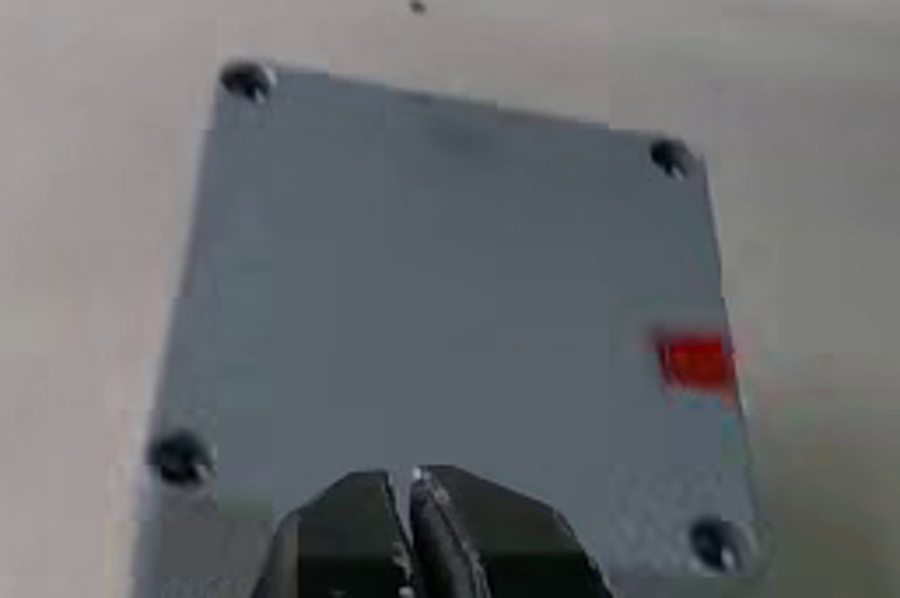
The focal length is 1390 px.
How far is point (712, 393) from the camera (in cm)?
17.0
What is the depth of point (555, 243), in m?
0.18
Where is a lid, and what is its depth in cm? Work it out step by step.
Pixel: (467, 309)
Endpoints: (157, 384), (746, 437)
Size in the image = √((746 − 157)² + (437 − 384)²) = 591 px
Actual size ≈ 7.1 cm
Depth = focal length × actual size ÷ size in the image = 1390 × 7.1 ÷ 591 = 16.7 cm
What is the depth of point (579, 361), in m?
0.17
